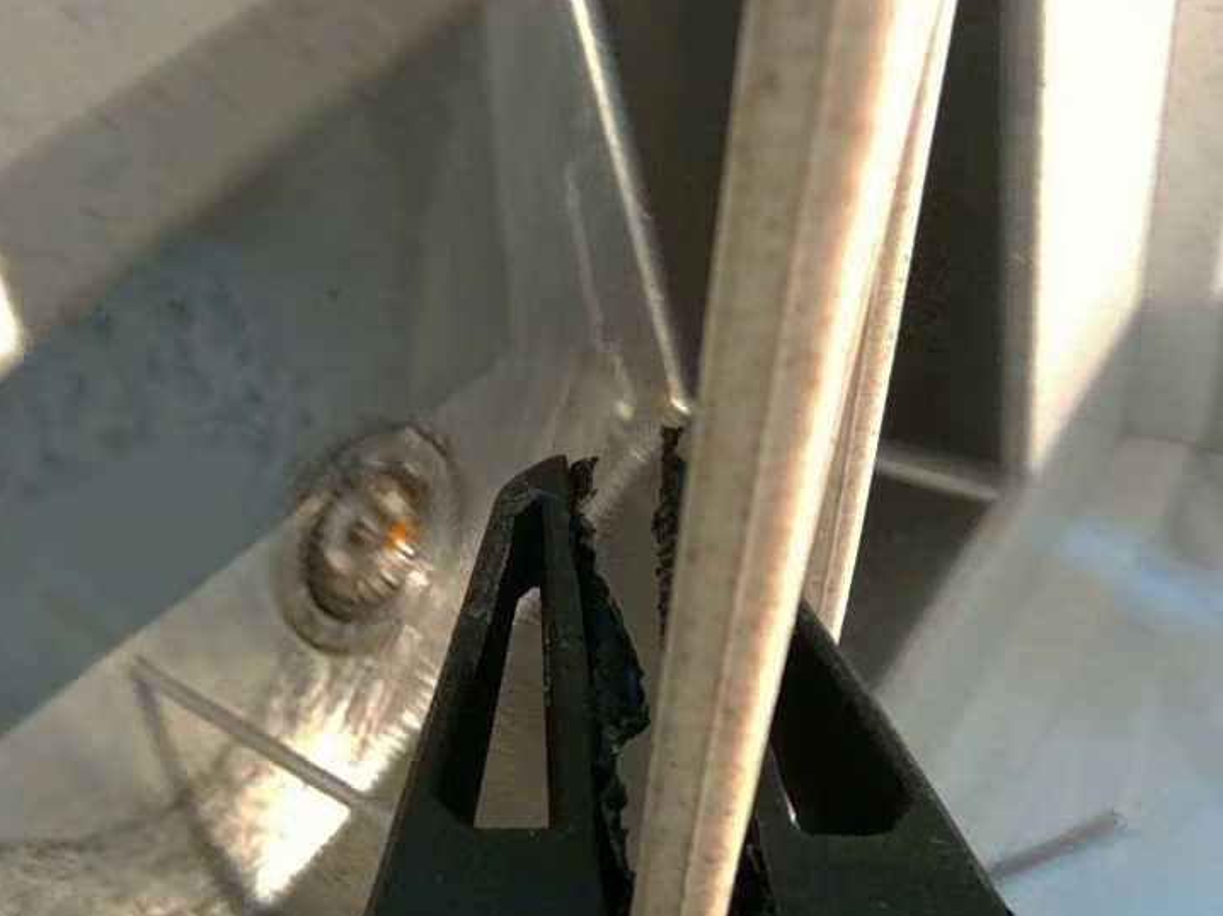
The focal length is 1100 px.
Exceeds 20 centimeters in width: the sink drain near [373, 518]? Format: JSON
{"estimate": false}

